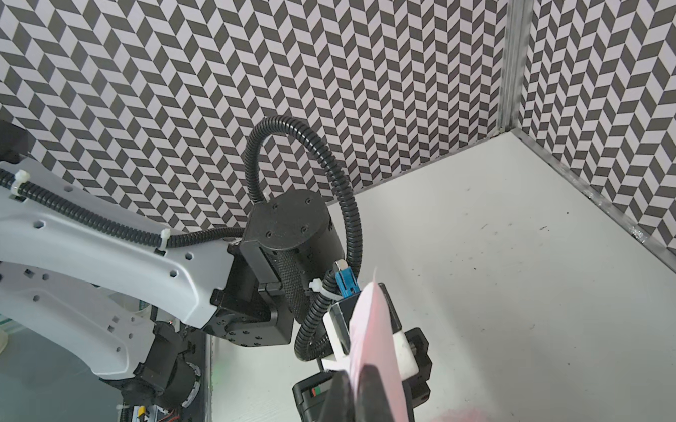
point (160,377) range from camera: 0.45 m
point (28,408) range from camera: 0.59 m
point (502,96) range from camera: 0.72 m
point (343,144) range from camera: 0.71 m
